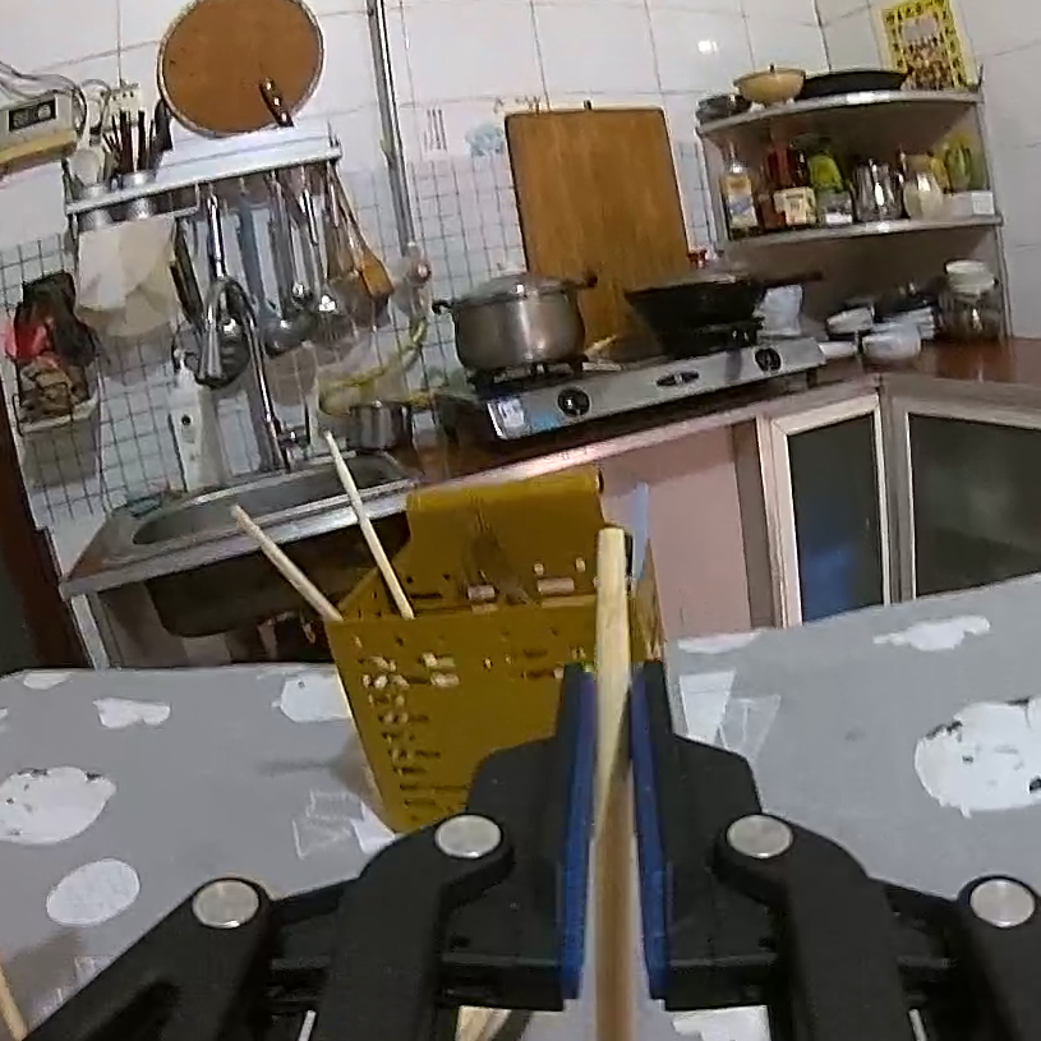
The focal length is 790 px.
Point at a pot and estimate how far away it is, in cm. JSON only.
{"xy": [515, 317], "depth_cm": 138.4}
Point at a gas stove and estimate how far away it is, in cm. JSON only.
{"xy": [600, 392], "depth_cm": 134.2}
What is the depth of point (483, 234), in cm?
171.3
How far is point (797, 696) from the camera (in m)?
0.448
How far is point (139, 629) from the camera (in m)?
1.063
